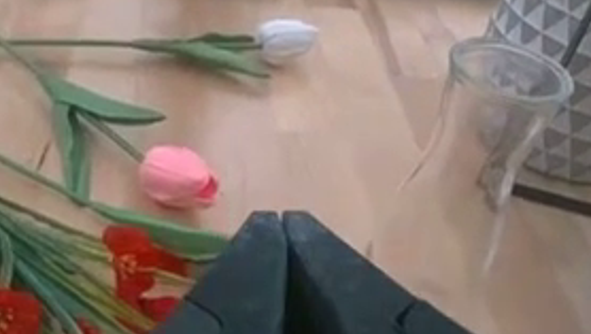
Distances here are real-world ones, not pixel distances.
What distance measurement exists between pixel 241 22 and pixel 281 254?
1.577 feet

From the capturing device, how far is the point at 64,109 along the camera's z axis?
407mm

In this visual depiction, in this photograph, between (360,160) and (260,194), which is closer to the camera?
(260,194)

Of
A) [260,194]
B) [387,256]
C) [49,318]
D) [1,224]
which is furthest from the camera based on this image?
[260,194]

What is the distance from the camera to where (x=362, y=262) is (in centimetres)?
8.7

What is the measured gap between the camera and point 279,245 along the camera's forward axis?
0.092 m

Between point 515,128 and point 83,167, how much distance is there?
0.765 feet

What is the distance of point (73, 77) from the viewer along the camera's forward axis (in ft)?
1.476

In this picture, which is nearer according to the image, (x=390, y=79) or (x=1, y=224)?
(x=1, y=224)

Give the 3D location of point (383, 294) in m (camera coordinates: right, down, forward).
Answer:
(0.009, 0.014, 0.078)

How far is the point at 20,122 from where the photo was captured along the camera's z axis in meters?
0.403

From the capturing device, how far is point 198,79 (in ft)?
1.565

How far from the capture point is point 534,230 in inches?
16.80

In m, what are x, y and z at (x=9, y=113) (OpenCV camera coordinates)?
(-0.178, -0.033, 0.408)

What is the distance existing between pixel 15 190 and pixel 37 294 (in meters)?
0.093

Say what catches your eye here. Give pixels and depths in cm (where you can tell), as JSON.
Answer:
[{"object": "clear glass vase", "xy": [498, 105]}, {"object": "white patterned pot", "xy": [579, 54], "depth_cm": 41.7}]

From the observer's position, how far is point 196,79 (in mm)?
476

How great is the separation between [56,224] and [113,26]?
0.700 ft
